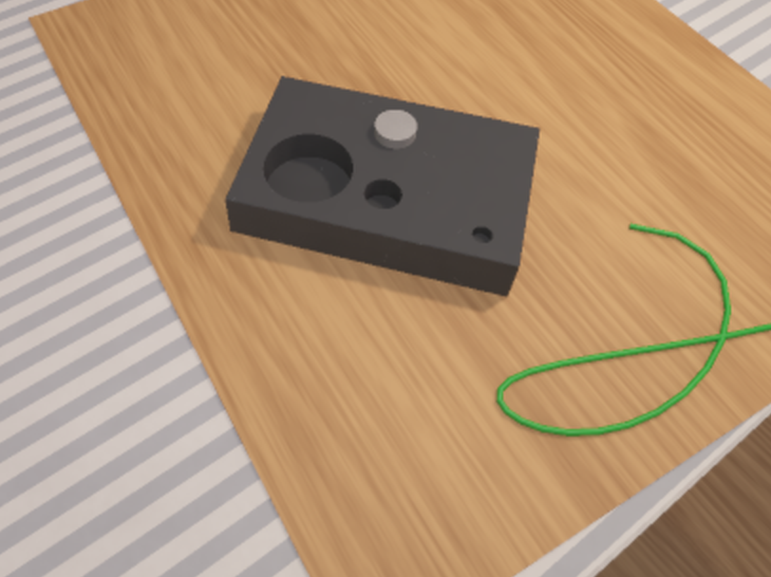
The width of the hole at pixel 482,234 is 0.010 meters.
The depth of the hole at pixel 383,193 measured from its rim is 0.013 meters.
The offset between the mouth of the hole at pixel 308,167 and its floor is 0.019 meters.
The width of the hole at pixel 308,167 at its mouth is 0.047 meters.
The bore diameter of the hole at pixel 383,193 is 0.019 meters.
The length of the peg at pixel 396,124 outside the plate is 0.007 meters.
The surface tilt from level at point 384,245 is 89°.
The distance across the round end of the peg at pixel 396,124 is 0.022 meters.
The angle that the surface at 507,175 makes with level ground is 0°.
